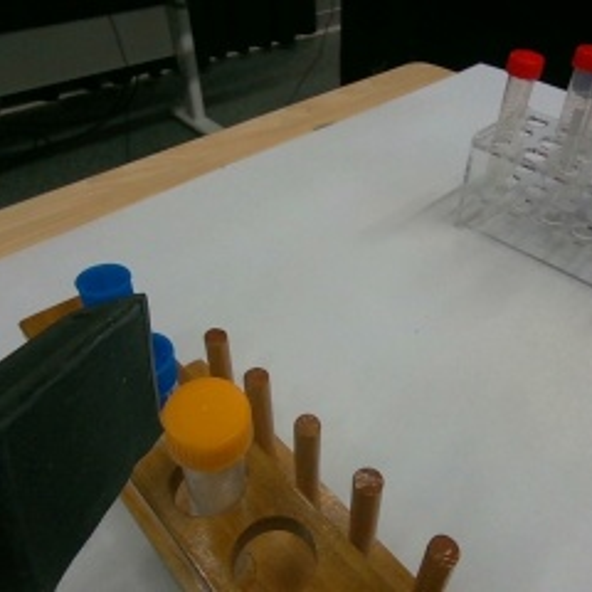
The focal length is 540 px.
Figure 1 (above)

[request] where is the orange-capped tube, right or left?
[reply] left
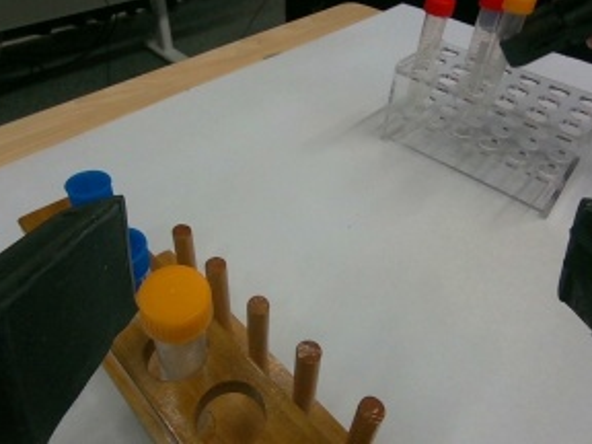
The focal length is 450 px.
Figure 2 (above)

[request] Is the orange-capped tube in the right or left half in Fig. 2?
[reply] left
